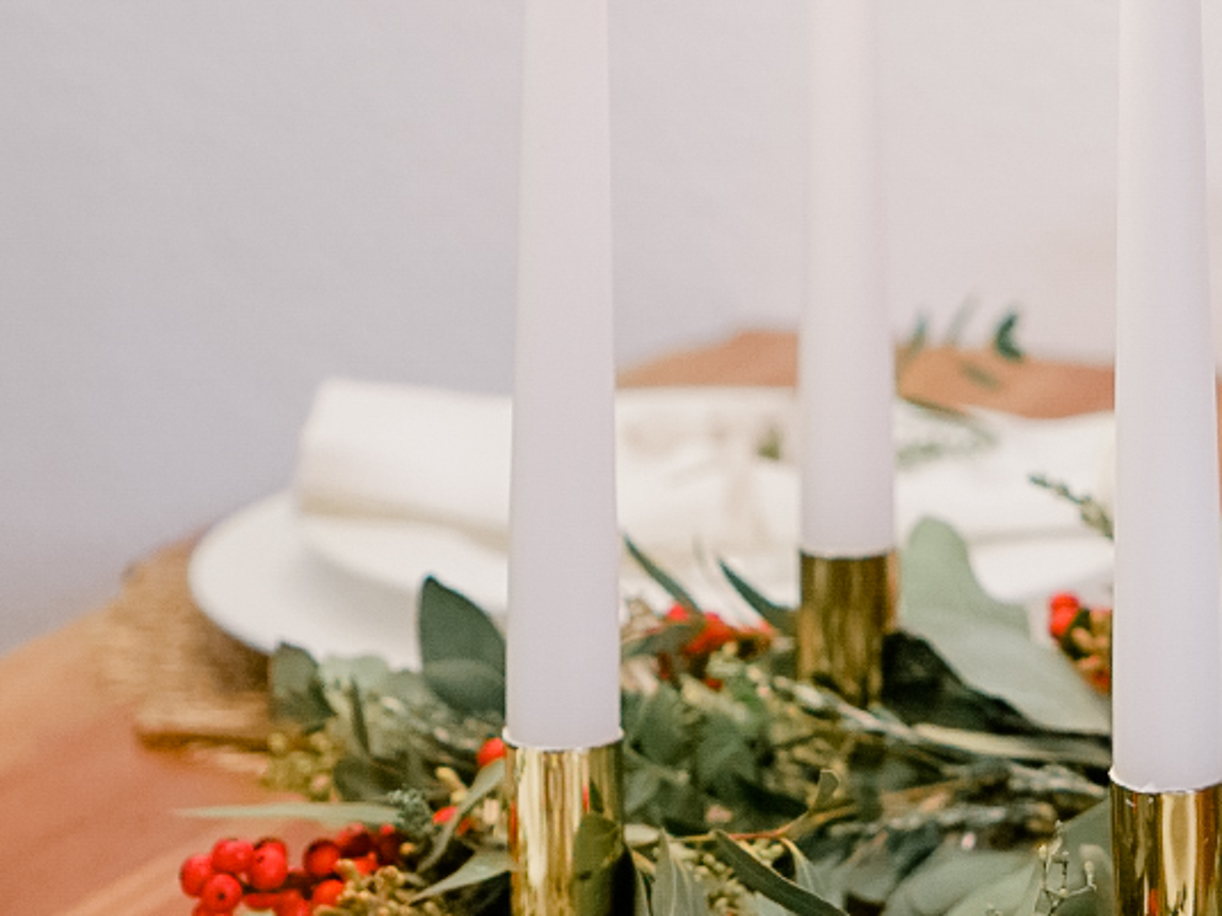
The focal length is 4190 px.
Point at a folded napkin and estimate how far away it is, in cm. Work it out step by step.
Position in the image: (700, 478)
Edge pixels: (300, 467), (1108, 496)
Apparent span = √((1108 - 300)² + (496 - 467)²) = 809 px
True span ≈ 24.9 cm
Depth = focal length · true span / apparent span = 4190 · 24.9 / 809 = 129.0 cm
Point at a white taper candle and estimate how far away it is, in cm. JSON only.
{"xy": [1161, 245], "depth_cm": 79.9}
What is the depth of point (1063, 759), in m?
0.99
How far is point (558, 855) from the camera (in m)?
0.85
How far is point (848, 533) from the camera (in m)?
1.00
